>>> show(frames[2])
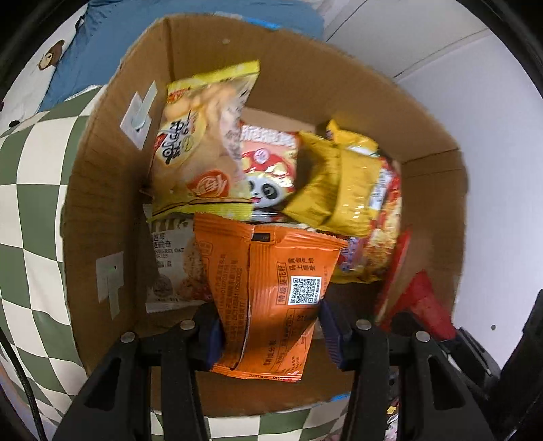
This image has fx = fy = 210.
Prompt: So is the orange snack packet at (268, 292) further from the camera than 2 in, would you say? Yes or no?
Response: yes

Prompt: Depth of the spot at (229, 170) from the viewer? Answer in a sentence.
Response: From where the picture was taken, the spot at (229, 170) is about 4.7 in away.

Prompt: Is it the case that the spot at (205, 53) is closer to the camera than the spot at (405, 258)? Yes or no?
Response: yes

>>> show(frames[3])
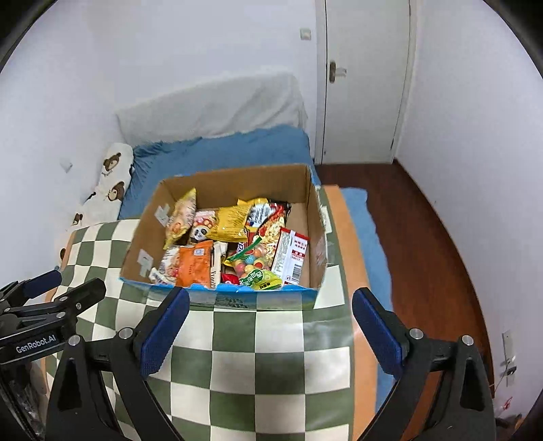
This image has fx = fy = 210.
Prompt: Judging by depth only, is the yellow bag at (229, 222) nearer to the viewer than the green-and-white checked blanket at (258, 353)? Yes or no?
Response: no

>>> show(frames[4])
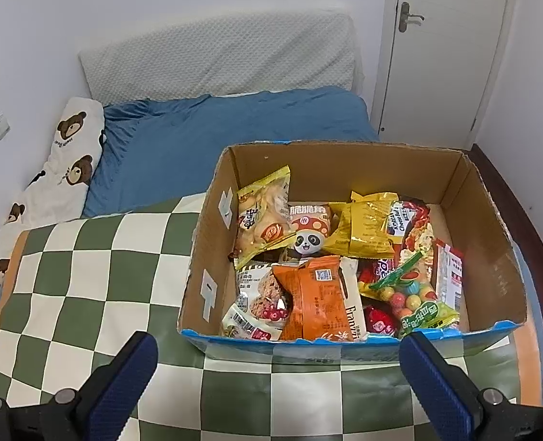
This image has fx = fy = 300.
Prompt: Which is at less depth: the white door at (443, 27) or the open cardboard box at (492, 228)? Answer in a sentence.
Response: Measured from the camera, the closer of the white door at (443, 27) and the open cardboard box at (492, 228) is the open cardboard box.

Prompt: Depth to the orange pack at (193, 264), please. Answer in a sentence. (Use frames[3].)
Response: The orange pack at (193, 264) sits 12.9 in from the camera.

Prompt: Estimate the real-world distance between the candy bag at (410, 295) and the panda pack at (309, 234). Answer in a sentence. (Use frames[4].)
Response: The distance separating the candy bag at (410, 295) and the panda pack at (309, 234) is roughly 5.3 in.

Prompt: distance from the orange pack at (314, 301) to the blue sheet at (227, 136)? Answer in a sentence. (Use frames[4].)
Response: From the orange pack at (314, 301) to the blue sheet at (227, 136) it is 39.8 in.

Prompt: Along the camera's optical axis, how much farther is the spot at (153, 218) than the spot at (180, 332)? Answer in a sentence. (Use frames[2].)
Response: The spot at (153, 218) is more remote from the camera than the spot at (180, 332) by 2.8 in.

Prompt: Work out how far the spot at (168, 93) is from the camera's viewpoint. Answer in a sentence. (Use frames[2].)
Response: The spot at (168, 93) appears at a camera distance of 5.3 in.

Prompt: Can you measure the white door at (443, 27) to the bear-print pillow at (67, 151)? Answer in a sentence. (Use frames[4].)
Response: A string stretched from the white door at (443, 27) to the bear-print pillow at (67, 151) would measure 75.6 in.

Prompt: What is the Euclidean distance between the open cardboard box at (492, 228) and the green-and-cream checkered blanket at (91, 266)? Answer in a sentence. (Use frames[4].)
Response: Taking depth into account, the open cardboard box at (492, 228) and the green-and-cream checkered blanket at (91, 266) are 20.3 in apart.

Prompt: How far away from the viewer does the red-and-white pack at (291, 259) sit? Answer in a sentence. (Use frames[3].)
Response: Relative to the camera, the red-and-white pack at (291, 259) sits at a depth of 13.8 in.

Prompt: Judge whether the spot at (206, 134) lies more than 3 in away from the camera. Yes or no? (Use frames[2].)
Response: yes

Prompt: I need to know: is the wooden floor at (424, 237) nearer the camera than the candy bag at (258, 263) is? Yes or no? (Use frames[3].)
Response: no

